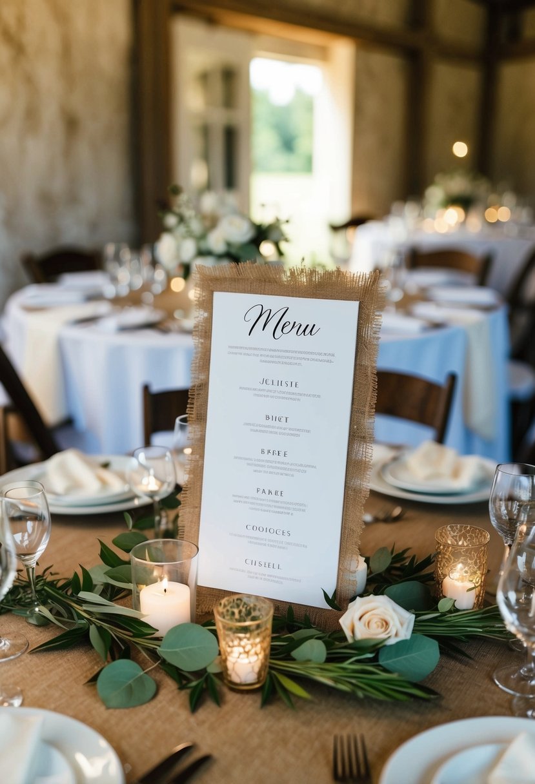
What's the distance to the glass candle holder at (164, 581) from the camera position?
43.8 in
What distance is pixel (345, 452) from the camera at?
43.7 in
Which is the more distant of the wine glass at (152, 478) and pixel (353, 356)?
the wine glass at (152, 478)
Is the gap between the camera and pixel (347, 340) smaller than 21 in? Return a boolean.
false
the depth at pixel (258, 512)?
44.9 in
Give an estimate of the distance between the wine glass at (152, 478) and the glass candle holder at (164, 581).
11.3 in
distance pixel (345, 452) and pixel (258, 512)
4.3 in
